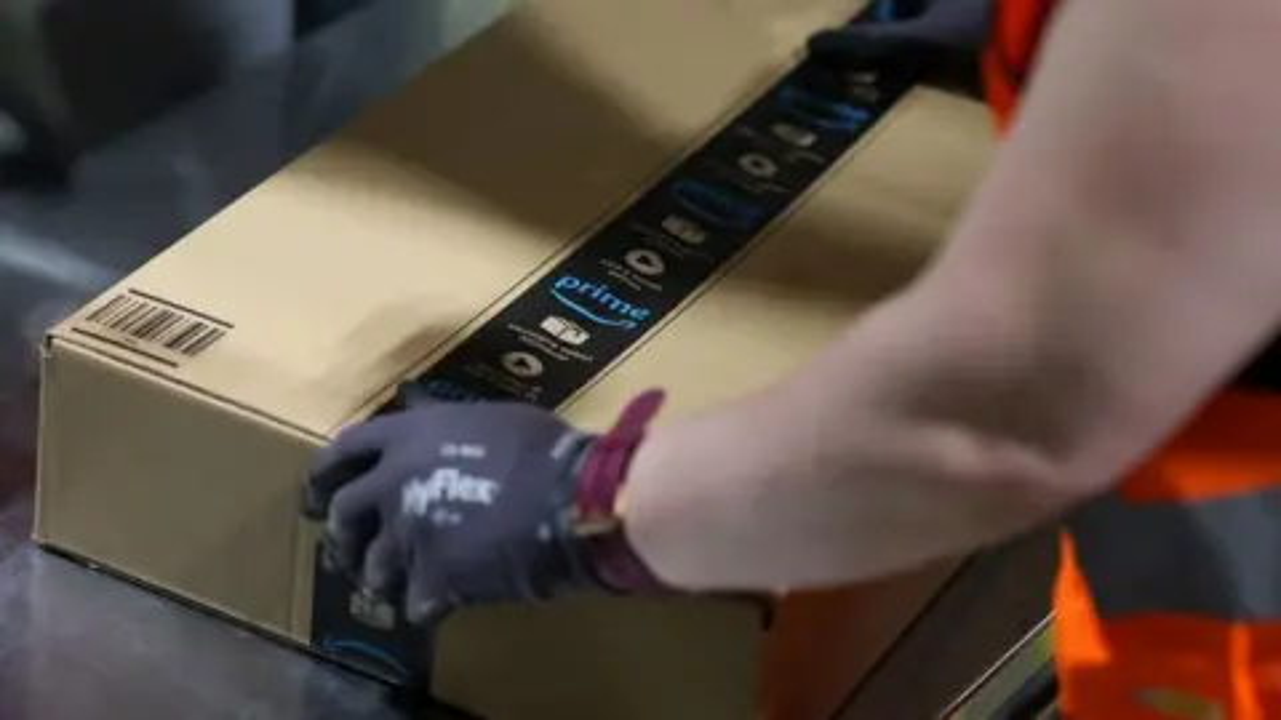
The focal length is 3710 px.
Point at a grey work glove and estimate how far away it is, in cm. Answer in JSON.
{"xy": [479, 505], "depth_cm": 181.3}
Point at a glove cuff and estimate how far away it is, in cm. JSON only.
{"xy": [607, 494], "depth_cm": 175.9}
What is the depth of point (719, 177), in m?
2.225
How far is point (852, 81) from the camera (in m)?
2.376
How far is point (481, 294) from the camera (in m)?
2.074
